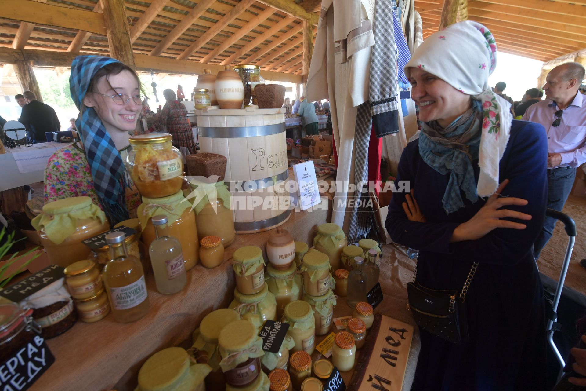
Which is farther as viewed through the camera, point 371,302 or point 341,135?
point 341,135

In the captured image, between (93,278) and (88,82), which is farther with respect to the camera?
(88,82)

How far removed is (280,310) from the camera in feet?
4.02

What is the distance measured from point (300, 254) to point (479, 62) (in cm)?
111

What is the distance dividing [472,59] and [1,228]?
3275 mm

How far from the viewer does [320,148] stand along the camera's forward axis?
129 inches

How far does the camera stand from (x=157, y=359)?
781mm

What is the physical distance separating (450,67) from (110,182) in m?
1.49

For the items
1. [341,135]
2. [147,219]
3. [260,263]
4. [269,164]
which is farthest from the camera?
[341,135]

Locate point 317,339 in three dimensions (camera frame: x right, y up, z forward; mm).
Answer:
(116, -679, 1219)

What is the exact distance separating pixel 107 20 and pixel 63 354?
202 inches

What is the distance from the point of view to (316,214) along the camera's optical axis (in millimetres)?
1846

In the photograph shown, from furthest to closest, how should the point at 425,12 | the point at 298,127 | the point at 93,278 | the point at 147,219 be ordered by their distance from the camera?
the point at 425,12, the point at 298,127, the point at 147,219, the point at 93,278

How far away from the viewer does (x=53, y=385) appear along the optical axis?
2.00 ft

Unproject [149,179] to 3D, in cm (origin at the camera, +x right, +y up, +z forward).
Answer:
(-50, 6, 89)

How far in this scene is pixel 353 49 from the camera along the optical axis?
1593 mm

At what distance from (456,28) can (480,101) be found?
0.28 m

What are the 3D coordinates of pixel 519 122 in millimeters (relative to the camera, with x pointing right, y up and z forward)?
(855, 277, 972)

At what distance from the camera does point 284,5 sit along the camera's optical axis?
19.6 ft

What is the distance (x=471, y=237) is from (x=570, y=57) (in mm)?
12437

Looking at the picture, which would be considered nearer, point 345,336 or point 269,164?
point 345,336

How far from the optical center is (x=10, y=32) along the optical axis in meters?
5.18

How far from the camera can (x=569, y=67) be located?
7.89 ft
